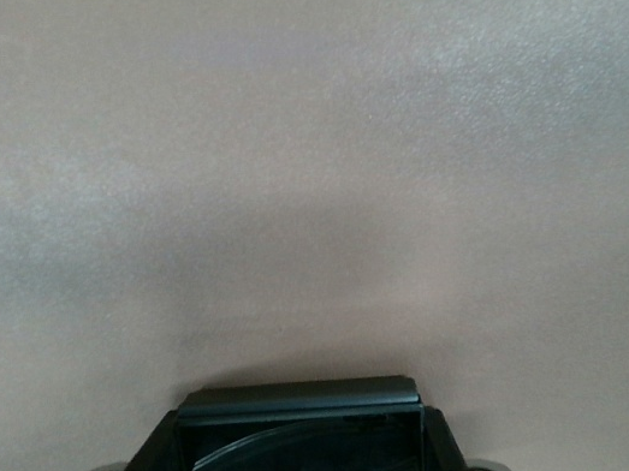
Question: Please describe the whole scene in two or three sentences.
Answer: A plain, greyish-beige surface fills most of the view, with soft shadows and patches of reflected light across it. At the bottom edge is a black piece of equipment, likely part of the gripper, with a curved, shiny line inside it. No separate objects are clearly visible on the surface.

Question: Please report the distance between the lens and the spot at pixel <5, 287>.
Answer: approx. 14.3 cm

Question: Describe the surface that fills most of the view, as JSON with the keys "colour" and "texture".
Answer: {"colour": "greyish beige", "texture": "mostly plain, with a fine grain that shows where light reflects"}

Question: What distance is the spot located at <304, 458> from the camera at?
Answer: approx. 13.1 cm

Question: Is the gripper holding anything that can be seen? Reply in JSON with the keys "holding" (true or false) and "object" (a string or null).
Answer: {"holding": false, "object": null}

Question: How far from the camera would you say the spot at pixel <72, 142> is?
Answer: approx. 13.5 cm

